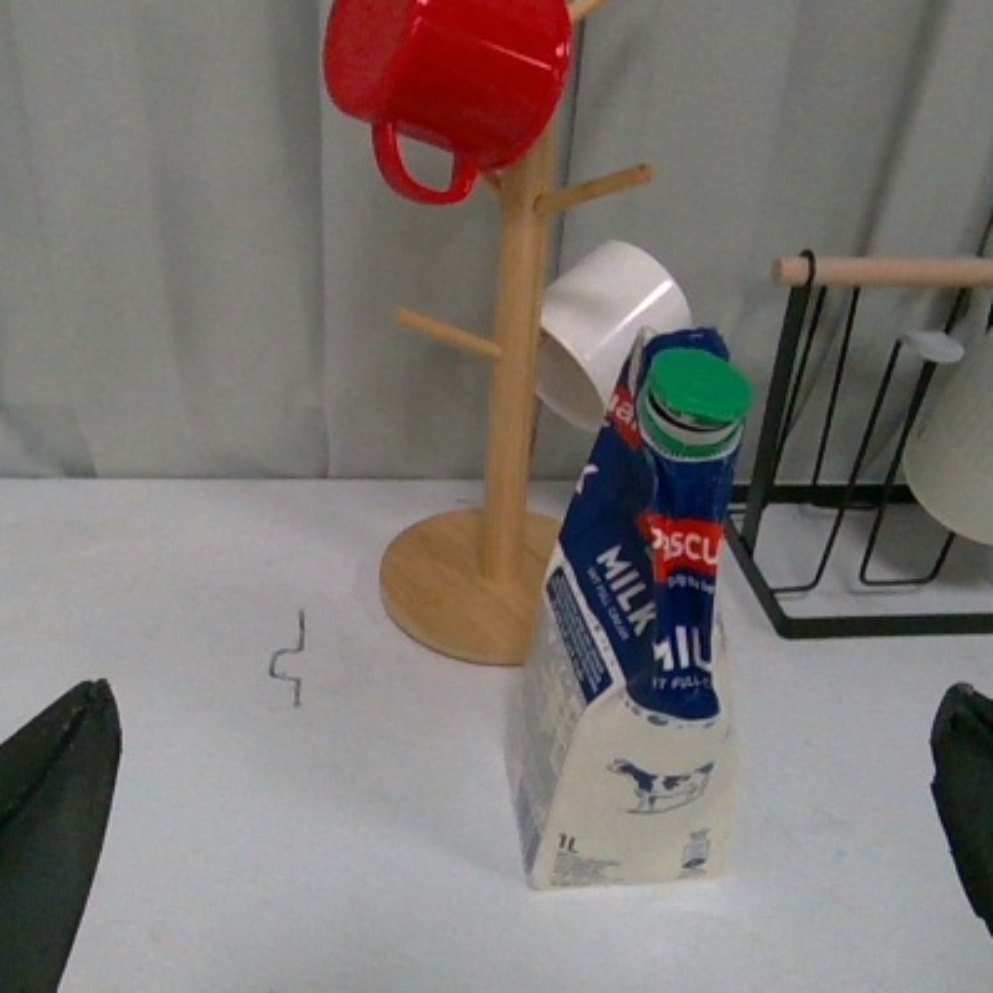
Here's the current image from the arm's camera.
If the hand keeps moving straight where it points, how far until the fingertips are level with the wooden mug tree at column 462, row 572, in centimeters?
approximately 35.5 cm
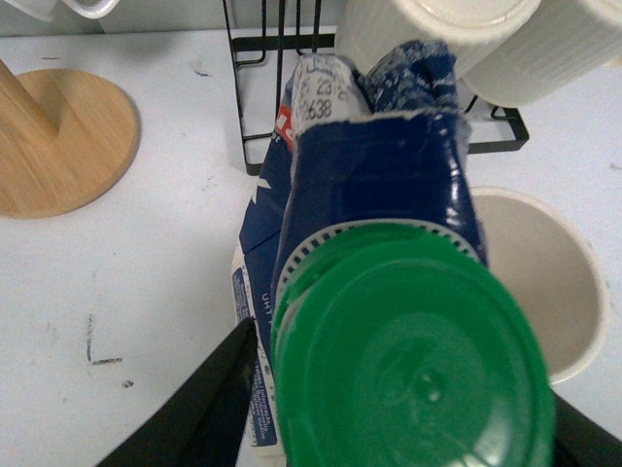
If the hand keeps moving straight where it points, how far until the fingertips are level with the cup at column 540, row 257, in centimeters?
approximately 9.5 cm
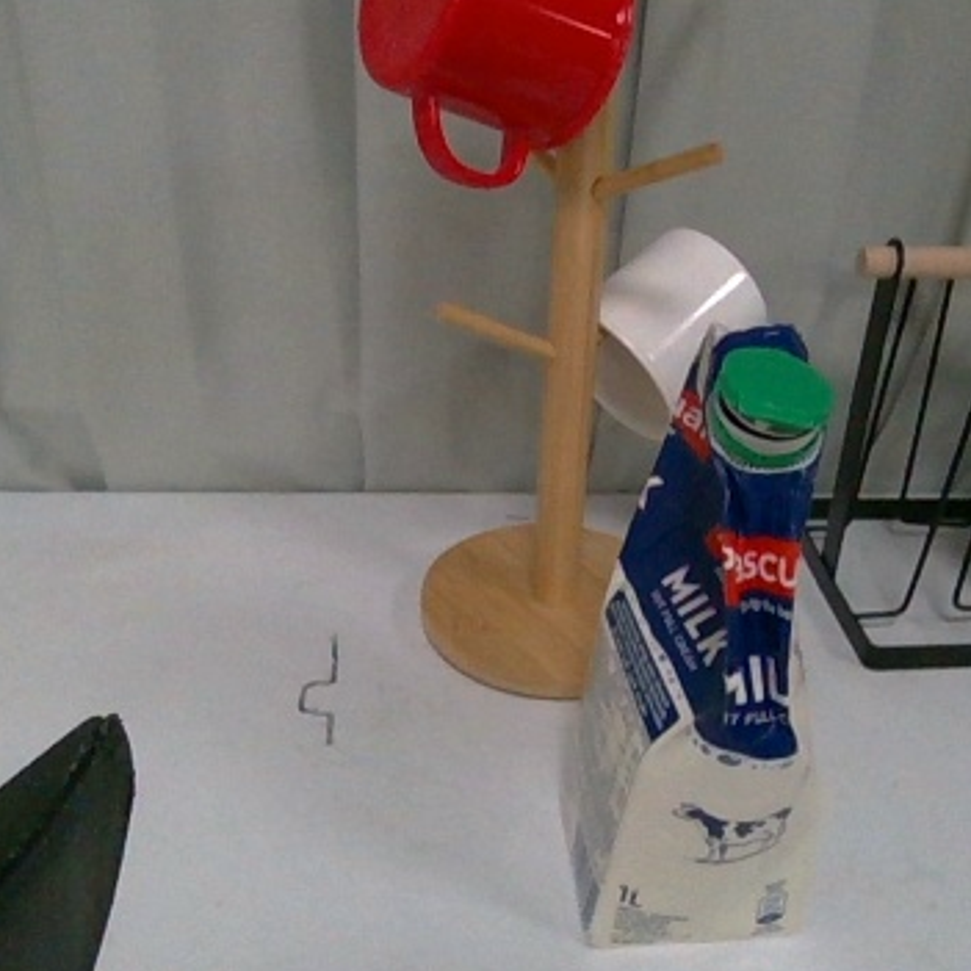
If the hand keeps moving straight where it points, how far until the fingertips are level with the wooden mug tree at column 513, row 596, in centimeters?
approximately 35.5 cm
